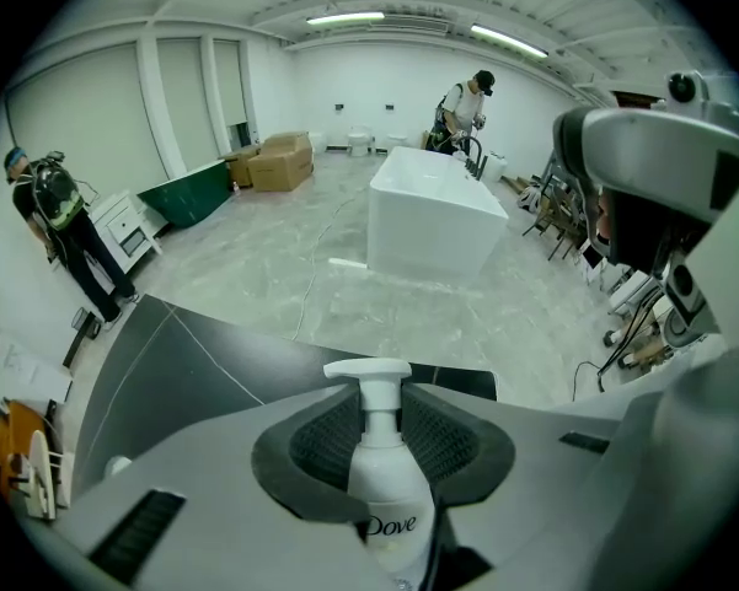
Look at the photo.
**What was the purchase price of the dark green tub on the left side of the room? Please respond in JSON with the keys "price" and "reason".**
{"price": null, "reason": "The price cannot be determined from the photo."}

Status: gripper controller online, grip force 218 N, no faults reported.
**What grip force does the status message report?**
218 N

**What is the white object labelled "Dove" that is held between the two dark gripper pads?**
A pump dispenser bottle

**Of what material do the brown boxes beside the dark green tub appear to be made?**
Cardboard

**the depth at point x=475, y=207?**
0.87 metres

